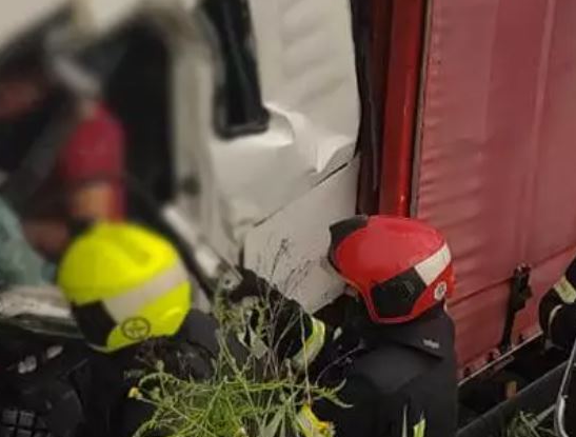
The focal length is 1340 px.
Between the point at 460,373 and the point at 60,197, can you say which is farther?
the point at 460,373

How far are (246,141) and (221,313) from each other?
1.60 ft

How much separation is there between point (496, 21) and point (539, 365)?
5.04 ft

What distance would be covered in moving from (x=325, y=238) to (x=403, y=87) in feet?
1.41

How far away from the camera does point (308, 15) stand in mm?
3171

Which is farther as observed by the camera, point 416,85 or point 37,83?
point 416,85

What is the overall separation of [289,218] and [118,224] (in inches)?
21.8

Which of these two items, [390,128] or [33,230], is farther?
[390,128]

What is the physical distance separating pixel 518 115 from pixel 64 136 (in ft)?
4.71

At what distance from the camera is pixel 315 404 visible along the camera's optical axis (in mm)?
3109

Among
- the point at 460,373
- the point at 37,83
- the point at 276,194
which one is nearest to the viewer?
the point at 37,83

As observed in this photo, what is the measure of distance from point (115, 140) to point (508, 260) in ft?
4.81

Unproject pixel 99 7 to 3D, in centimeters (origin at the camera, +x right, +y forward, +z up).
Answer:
(-39, 275, 43)

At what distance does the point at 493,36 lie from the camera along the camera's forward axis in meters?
3.51

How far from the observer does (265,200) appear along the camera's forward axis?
10.4 feet

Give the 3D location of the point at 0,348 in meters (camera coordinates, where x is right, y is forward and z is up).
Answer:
(-0.64, 2.98, -0.29)

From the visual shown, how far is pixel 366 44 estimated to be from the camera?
3.37 meters

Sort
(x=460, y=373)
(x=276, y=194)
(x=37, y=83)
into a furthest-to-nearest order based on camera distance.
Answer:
(x=460, y=373), (x=276, y=194), (x=37, y=83)

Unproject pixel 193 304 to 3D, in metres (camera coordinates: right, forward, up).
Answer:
(-0.20, 2.87, -0.19)

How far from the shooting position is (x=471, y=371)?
3.86 m

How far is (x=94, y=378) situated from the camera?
9.39ft

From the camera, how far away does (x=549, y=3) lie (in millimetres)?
3671

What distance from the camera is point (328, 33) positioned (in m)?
3.23
